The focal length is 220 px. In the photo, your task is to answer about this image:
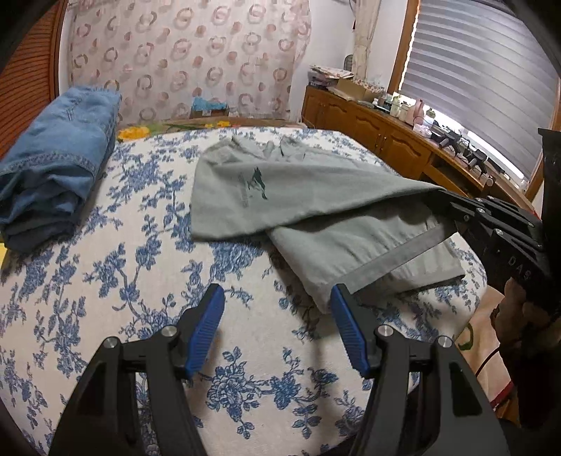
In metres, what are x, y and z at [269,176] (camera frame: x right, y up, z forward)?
(-0.010, 0.054, 0.201)

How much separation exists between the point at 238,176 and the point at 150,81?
1.952 meters

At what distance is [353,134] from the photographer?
153.0 cm

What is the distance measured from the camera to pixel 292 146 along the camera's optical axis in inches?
13.88

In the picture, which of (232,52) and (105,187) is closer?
(105,187)

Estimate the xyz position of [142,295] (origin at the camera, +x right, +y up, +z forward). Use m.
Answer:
(-0.102, -0.047, 0.133)

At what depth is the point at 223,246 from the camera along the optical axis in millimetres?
182

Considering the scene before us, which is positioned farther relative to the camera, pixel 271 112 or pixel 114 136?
pixel 271 112

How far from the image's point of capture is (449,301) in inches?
6.87

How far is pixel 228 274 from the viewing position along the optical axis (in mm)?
163

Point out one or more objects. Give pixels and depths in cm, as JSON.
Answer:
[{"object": "grey-green garment", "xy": [316, 196], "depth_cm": 17.7}, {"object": "wooden cabinet", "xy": [368, 129], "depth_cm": 137.7}, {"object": "flowered bedspread", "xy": [140, 245], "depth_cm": 16.4}]

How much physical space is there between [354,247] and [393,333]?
0.081m

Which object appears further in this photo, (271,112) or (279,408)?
(271,112)

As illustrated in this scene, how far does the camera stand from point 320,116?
185.2 cm

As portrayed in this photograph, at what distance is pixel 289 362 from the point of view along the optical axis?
0.402 ft

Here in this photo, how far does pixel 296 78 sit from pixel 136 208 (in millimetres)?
2239

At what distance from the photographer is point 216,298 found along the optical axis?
0.344ft

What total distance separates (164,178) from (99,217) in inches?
3.87
